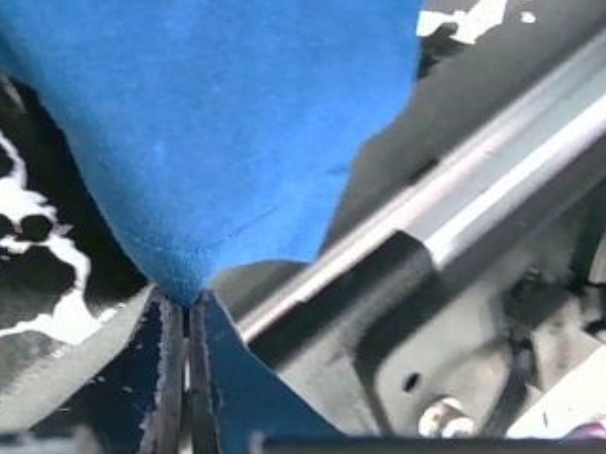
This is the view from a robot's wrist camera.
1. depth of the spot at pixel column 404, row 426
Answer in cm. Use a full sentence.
Along the camera's viewing axis, the spot at pixel column 404, row 426 is 20.5 centimeters out.
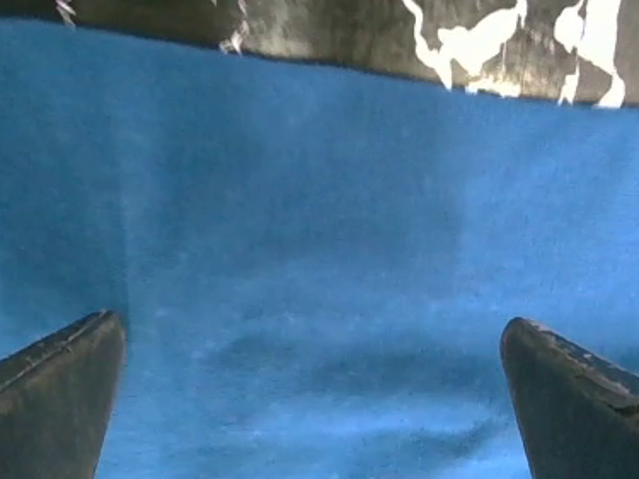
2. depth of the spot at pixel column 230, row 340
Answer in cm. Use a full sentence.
Along the camera's viewing axis, the spot at pixel column 230, row 340 is 16.6 centimeters out.
